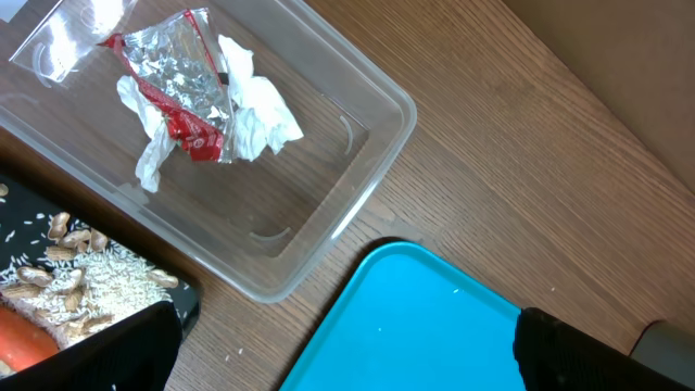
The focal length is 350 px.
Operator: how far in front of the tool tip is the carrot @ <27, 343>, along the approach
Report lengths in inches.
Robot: Roughly 5.2 inches ahead of the tips.
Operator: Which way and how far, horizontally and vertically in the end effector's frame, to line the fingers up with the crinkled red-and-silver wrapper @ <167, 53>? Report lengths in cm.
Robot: Shift 14.0 centimeters left and 5.2 centimeters up.
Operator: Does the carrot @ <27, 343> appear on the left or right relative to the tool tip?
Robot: Left for the carrot @ <27, 343>.
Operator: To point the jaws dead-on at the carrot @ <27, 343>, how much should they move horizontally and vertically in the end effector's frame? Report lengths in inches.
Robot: Move 10.3 inches left and 6.3 inches down.
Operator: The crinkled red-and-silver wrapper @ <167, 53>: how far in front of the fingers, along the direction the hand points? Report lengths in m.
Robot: Close to 0.220 meters.
